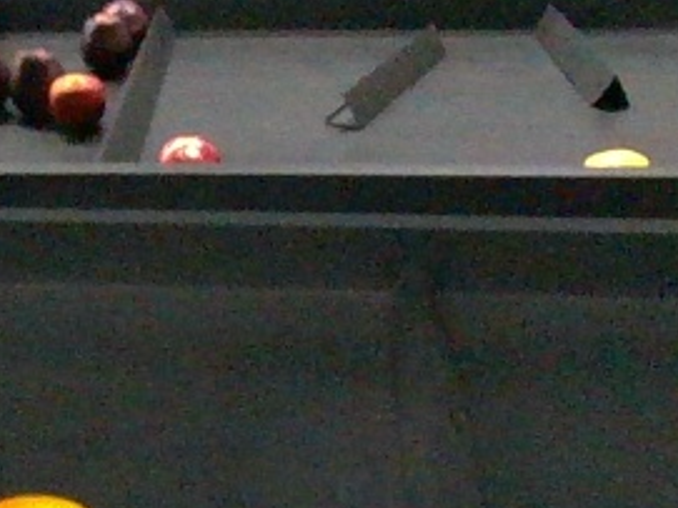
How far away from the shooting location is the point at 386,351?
0.883 metres

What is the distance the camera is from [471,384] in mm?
849

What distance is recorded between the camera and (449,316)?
3.084 feet

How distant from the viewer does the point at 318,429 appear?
30.84 inches

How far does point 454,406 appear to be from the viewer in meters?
0.793

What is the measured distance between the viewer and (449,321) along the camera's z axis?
0.931 meters
